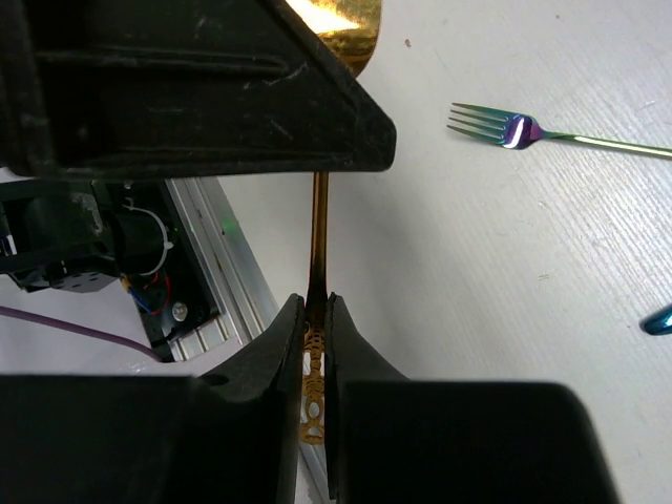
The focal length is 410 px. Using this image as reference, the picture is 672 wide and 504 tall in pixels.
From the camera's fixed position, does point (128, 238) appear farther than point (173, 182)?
No

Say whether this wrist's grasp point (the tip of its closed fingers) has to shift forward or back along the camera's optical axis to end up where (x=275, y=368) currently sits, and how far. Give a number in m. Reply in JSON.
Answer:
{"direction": "back", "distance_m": 0.067}

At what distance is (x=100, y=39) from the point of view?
8.6cm

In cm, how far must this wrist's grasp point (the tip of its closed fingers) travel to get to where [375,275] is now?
18.3

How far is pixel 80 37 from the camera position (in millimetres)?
82

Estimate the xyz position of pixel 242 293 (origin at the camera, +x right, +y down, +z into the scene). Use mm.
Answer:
(-91, 34, 396)

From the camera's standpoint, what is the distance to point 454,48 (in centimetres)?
29.7

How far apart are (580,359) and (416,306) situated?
0.376 feet

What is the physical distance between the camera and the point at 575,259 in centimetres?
26.9

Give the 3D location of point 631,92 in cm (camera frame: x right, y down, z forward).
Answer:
(18.4, -10.3, 25.4)

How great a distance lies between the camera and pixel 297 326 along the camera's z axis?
0.11 meters

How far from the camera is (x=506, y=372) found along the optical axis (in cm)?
29.0

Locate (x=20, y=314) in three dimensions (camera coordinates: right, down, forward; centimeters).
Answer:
(-42.0, 7.5, 54.1)

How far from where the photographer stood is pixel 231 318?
392mm

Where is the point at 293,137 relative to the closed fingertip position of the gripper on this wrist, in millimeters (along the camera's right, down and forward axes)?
(-5, -48, -43)

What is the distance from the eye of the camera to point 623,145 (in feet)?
0.84

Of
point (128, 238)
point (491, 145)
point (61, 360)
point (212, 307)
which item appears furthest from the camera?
point (61, 360)

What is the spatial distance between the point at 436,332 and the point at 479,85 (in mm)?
182

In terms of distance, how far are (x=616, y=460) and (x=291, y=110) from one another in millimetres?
302

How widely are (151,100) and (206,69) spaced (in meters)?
0.01

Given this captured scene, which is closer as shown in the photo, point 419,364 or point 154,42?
point 154,42

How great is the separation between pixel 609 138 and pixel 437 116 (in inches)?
4.44

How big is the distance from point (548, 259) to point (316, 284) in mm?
203

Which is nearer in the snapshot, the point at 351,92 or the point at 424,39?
the point at 351,92

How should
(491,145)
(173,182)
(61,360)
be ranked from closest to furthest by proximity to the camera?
(491,145), (173,182), (61,360)

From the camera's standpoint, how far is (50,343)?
51.5 cm

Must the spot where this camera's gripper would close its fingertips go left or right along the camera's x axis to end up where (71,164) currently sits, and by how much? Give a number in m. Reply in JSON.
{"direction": "left", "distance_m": 0.050}
